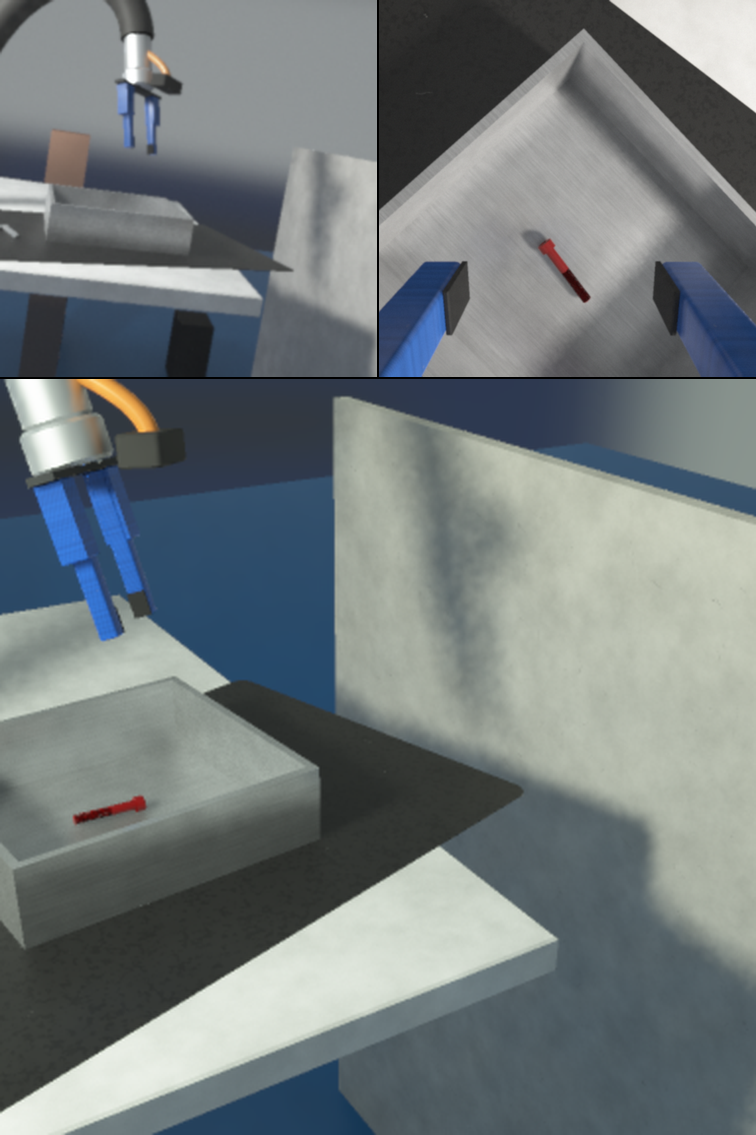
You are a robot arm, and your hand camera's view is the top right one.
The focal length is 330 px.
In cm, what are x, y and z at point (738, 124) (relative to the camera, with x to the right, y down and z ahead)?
(15.3, -5.7, 29.9)

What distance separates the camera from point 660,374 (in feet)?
0.868

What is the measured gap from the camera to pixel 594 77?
0.243 m

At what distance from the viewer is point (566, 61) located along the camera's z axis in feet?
0.735

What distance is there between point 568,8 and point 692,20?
11.4cm

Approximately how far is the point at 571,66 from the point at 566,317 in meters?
0.194

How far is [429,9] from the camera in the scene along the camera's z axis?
0.266m

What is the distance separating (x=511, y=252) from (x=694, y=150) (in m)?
0.154

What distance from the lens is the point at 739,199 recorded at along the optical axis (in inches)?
8.92

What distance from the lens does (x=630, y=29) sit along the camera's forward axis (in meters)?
0.291

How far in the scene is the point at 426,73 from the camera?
261 mm

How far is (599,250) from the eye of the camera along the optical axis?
269 millimetres

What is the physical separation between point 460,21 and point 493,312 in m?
0.235

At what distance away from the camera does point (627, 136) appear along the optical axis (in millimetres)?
276

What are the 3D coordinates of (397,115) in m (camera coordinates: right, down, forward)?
(-0.133, -0.057, 0.256)

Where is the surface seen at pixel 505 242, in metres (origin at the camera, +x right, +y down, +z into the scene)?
(-0.049, 0.043, 0.258)
